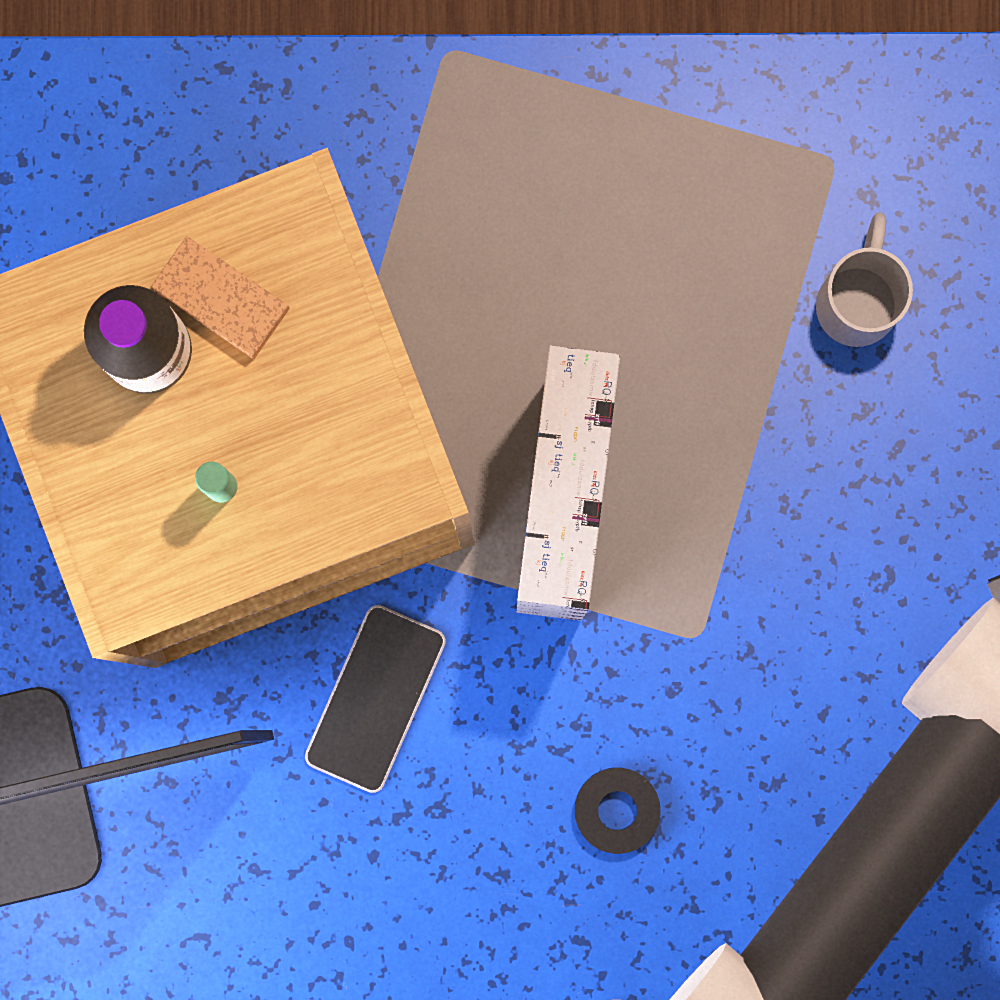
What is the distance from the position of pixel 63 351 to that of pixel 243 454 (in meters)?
0.15

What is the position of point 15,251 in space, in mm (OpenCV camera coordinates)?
(-404, -207, 2962)

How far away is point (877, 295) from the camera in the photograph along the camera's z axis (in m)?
2.95

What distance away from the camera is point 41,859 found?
2.92m

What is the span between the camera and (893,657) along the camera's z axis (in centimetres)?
293.8

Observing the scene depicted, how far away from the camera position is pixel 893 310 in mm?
2953

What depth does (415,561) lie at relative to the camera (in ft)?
9.62

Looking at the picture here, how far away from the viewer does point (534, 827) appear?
2930mm

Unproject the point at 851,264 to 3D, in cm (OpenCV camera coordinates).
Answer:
(28.9, -19.4, 292.1)

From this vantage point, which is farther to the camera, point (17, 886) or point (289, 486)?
point (17, 886)

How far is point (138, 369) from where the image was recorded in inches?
93.83

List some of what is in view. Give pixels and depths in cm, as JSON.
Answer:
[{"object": "phone", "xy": [375, 699], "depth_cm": 292.9}, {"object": "cylinder", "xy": [216, 481], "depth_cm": 241.3}]

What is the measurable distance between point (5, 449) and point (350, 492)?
54.5 cm

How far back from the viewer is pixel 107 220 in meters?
2.96

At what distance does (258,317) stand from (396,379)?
0.351 feet

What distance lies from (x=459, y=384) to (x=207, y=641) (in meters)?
0.30

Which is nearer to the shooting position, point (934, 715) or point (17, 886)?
point (934, 715)

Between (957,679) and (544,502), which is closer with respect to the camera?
(957,679)
